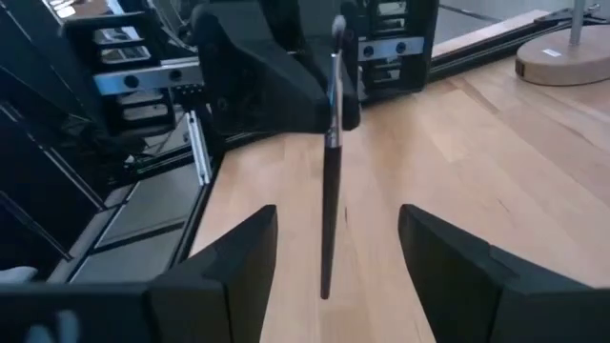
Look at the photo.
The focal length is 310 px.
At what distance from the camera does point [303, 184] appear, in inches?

approximately 19.0 inches

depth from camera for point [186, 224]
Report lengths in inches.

approximately 19.8 inches

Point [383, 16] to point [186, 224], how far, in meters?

approximately 0.436 meters

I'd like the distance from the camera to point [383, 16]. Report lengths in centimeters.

approximately 18.2 centimeters

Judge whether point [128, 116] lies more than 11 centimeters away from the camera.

yes

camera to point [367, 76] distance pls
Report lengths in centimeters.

approximately 19.3 centimeters

